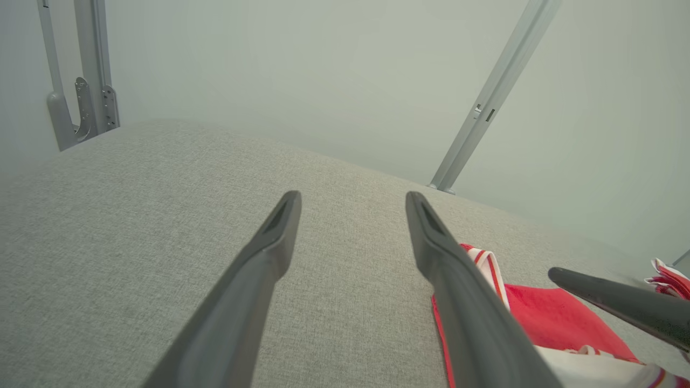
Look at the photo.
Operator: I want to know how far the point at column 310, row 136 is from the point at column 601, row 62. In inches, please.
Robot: About 30.1 inches
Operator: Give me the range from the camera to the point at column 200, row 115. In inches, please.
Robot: About 29.1 inches
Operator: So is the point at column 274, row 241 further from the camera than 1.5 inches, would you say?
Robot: Yes
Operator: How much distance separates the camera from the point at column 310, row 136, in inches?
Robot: About 29.7 inches
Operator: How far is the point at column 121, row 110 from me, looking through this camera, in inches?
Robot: About 29.5 inches
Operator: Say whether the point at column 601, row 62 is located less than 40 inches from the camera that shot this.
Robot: Yes
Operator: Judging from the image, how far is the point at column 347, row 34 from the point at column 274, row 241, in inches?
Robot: About 26.1 inches
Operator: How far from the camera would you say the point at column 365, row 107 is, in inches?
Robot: About 27.8 inches
